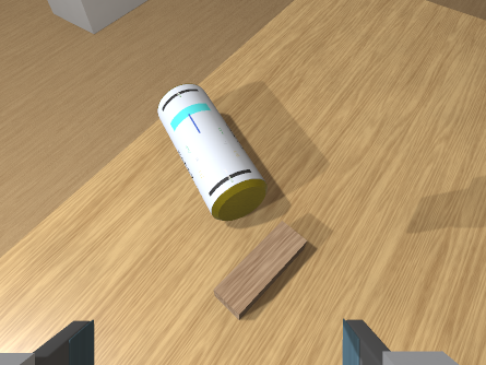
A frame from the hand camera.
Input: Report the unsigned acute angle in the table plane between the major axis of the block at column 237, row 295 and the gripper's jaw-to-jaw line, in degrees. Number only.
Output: 47
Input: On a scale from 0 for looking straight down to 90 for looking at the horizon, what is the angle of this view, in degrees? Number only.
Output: 34
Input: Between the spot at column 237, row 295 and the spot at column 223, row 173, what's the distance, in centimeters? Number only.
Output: 9
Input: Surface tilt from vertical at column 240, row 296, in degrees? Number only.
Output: 90
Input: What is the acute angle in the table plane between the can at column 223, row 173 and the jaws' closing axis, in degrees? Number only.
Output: 62
